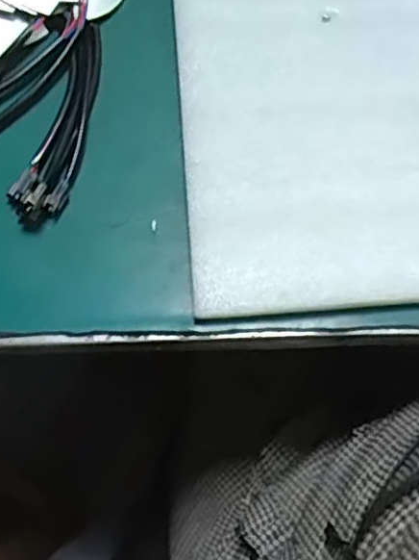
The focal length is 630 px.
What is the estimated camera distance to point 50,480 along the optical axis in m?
0.633

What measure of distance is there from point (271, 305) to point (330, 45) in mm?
170

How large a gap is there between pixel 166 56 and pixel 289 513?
0.949 ft

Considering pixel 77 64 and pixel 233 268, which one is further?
pixel 77 64

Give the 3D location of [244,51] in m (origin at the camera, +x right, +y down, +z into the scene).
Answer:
(0.022, -0.140, 0.373)

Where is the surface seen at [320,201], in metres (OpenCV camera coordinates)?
(0.061, -0.043, 0.341)

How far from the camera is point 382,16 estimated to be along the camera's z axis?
38.0 centimetres

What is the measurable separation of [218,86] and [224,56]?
0.022m

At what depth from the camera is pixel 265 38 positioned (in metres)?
0.376

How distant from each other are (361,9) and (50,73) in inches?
7.89

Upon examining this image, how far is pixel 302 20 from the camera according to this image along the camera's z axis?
1.247ft

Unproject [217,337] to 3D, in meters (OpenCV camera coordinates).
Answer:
(0.005, 0.028, 0.330)

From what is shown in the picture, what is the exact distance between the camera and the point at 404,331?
0.329m

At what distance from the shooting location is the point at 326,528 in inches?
13.92

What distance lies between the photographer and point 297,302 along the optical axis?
32.6 centimetres

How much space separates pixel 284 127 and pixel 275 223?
61 mm

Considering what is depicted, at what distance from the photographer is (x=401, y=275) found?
327 mm

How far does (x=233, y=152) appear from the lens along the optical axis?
13.84 inches

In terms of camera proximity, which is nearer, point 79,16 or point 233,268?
point 233,268

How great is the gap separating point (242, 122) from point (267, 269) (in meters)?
0.090
